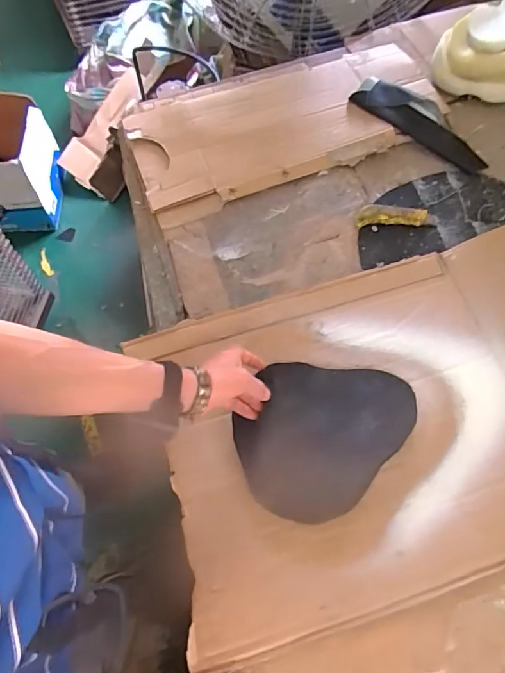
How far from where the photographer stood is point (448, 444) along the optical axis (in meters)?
0.669

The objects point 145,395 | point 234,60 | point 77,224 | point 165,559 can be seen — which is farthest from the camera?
point 77,224

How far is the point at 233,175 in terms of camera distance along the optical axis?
0.839m

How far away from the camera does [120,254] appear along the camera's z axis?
1705 millimetres

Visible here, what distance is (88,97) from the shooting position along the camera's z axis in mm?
1870

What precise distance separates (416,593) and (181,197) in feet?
2.410

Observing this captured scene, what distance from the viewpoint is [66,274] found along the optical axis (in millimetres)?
1734

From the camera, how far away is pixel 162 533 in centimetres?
132.3

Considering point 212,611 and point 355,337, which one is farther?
point 355,337

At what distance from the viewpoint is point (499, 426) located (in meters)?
0.677

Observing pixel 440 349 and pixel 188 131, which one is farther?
pixel 188 131

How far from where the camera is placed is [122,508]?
134.0cm

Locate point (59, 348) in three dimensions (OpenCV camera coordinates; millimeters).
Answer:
(-182, 12, 424)

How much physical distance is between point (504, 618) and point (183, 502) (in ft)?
1.466

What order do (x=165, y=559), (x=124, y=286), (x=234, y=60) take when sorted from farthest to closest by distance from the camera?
1. (x=124, y=286)
2. (x=234, y=60)
3. (x=165, y=559)

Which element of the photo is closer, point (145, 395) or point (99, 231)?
point (145, 395)

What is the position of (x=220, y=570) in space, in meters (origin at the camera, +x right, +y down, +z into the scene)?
(-0.043, 0.315, 0.605)

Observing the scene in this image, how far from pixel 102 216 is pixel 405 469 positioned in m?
1.595

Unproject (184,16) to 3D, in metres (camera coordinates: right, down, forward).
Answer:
(-0.275, -1.286, 1.808)

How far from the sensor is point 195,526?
0.633m

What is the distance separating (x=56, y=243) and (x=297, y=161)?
1.269m

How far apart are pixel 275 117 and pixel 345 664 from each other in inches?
35.84

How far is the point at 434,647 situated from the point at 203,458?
38.0 centimetres
